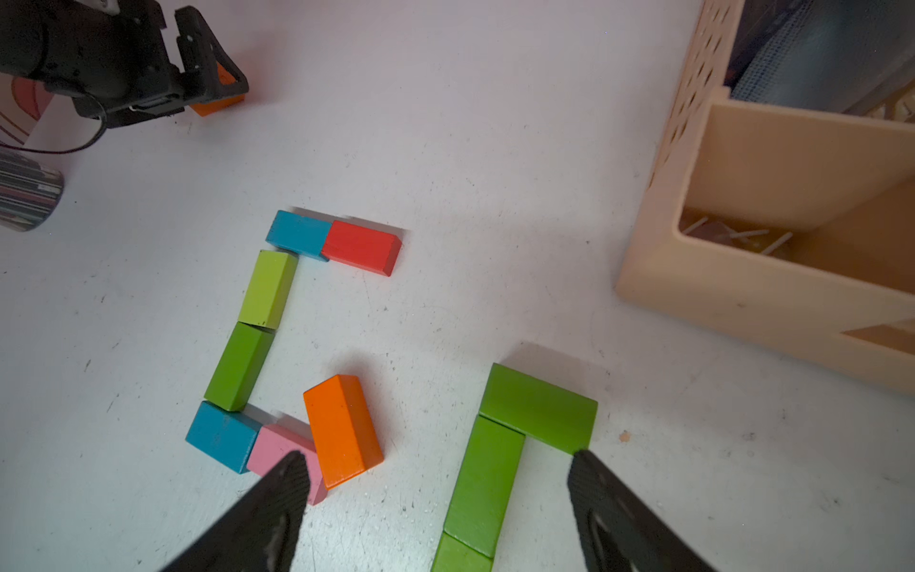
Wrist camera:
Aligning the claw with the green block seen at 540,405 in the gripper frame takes 5.4 centimeters right and 5.0 centimeters down.
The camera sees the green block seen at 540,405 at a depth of 18.1 centimeters.
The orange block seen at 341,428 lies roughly 13.3 centimeters from the fingertips.
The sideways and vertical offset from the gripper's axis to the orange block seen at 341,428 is 6.6 centimeters left and 8.1 centimeters down.
